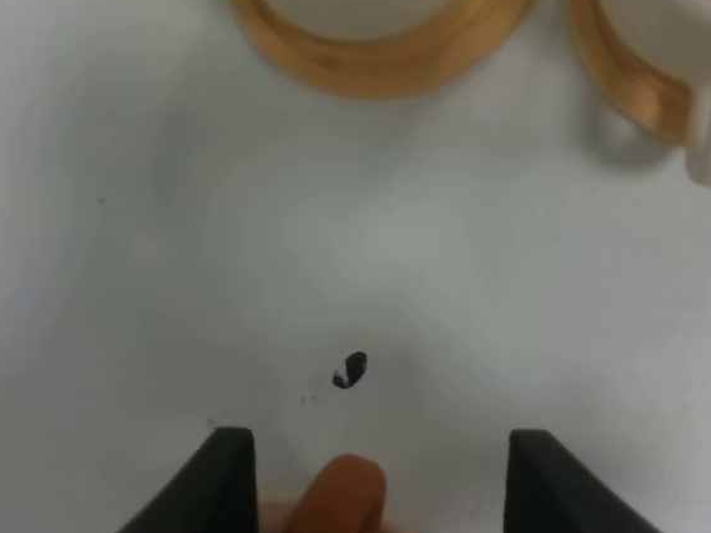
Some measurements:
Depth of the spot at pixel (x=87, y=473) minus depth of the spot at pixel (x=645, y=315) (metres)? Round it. 0.04 m.
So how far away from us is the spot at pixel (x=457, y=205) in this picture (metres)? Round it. 0.16 m.
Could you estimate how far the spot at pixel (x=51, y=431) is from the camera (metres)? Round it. 0.20 m.
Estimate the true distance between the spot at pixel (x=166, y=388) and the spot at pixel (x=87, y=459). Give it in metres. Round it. 0.03 m.
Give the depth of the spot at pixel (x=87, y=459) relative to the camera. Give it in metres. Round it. 0.19 m.
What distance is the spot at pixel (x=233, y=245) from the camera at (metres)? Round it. 0.18 m.
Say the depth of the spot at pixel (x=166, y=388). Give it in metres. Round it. 0.19 m.
